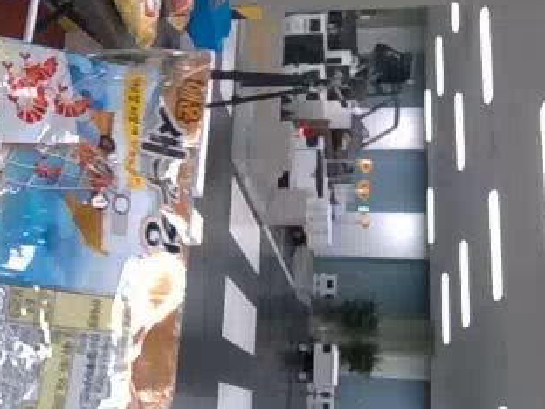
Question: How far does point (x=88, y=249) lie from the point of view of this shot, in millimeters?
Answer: 191 mm

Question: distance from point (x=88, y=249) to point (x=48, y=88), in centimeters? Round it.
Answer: 5 cm

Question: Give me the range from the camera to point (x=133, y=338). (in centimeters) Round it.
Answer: 19 cm

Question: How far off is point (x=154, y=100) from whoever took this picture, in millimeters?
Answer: 217 mm

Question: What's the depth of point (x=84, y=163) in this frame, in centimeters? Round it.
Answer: 20 cm

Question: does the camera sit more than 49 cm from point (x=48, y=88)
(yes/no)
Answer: no

